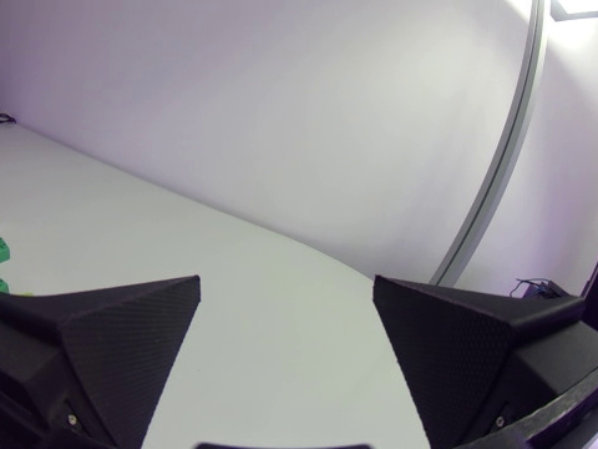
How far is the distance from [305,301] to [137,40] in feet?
2.739

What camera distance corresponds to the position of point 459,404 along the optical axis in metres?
0.055

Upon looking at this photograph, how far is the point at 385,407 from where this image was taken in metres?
0.342

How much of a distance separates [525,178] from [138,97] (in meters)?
1.401

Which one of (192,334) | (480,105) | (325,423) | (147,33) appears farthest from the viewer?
(480,105)

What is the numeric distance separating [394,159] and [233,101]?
0.489 metres

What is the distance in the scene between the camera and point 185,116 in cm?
69.9

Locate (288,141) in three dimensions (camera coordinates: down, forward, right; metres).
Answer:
(-0.226, 0.752, -0.028)

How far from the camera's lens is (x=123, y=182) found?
0.649 m

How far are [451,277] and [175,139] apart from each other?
33.00 inches

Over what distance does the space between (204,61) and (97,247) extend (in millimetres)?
557

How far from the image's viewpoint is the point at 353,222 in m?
0.853

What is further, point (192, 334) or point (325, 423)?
point (192, 334)

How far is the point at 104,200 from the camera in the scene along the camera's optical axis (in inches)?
20.55

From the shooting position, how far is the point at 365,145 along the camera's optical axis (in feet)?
2.540

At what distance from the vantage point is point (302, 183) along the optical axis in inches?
31.40

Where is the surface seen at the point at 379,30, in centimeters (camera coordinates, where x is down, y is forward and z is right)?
(-55.4, 65.6, 23.7)

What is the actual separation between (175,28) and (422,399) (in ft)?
2.926

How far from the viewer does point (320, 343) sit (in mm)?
439

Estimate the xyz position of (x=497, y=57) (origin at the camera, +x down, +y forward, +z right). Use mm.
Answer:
(-578, 695, 718)

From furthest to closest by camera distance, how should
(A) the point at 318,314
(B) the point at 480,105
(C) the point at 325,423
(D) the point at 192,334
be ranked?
(B) the point at 480,105
(A) the point at 318,314
(D) the point at 192,334
(C) the point at 325,423

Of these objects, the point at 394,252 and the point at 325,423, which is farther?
the point at 394,252

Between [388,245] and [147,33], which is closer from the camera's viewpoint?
[147,33]
